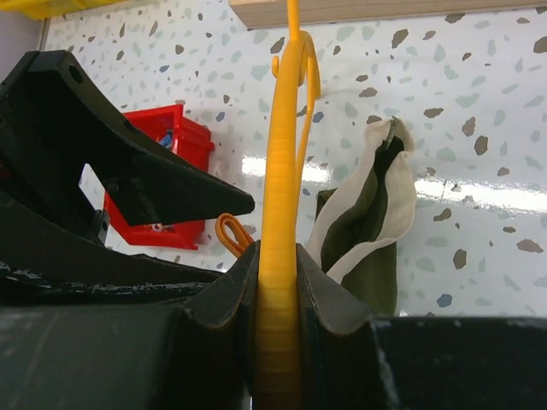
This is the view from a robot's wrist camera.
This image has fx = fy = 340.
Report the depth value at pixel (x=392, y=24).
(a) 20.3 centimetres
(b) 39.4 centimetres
b
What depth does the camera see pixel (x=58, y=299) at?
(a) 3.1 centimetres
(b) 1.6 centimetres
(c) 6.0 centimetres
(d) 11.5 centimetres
d
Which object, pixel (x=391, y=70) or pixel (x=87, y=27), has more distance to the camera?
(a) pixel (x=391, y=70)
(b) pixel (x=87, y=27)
b
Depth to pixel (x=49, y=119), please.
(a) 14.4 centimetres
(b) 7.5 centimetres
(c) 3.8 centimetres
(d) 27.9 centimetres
a
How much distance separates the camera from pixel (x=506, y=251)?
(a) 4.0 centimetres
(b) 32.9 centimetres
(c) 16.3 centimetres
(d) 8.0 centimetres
b
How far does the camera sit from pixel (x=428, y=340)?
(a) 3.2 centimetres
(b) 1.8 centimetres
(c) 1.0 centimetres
a
